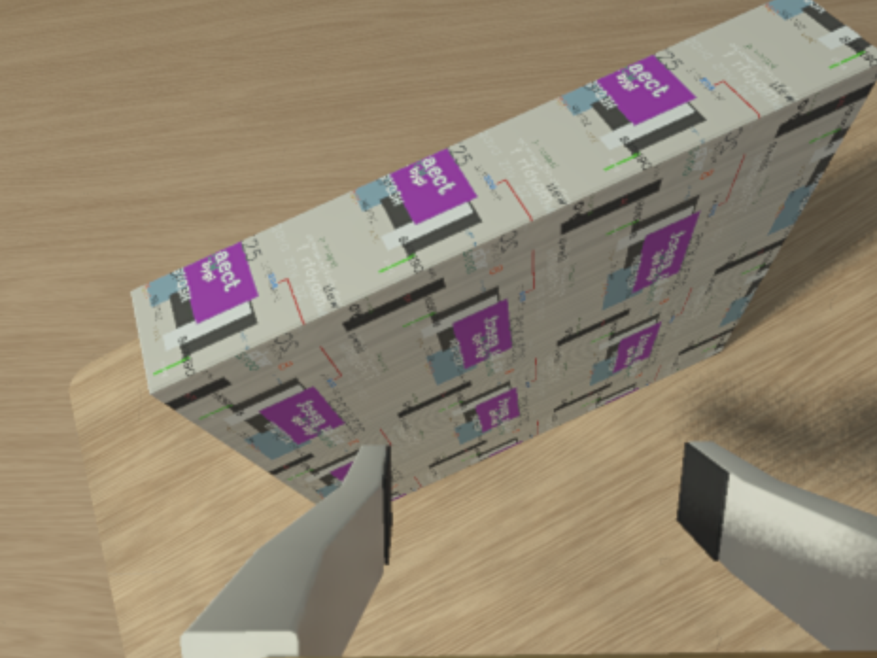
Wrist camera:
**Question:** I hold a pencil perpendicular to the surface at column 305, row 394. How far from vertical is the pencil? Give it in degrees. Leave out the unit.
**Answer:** 90

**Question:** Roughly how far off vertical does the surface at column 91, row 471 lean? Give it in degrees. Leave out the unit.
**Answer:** 89

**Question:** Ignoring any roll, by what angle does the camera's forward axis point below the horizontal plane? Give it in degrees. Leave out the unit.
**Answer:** 58

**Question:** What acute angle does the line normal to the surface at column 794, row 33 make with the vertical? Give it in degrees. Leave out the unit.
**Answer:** 0

